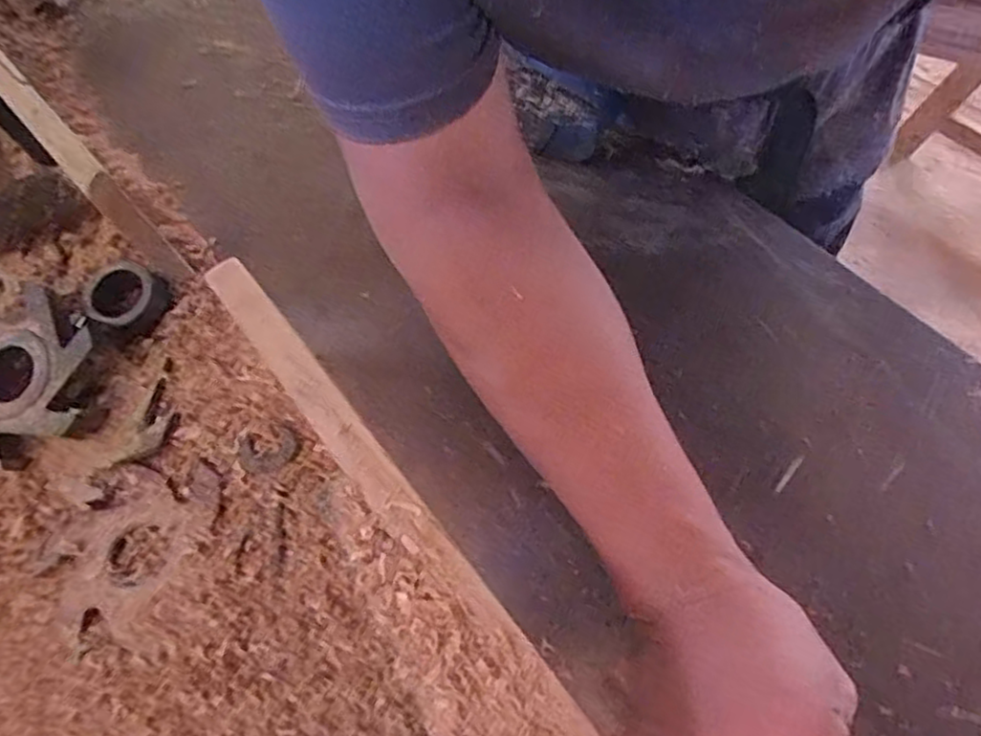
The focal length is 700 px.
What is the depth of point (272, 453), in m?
0.429
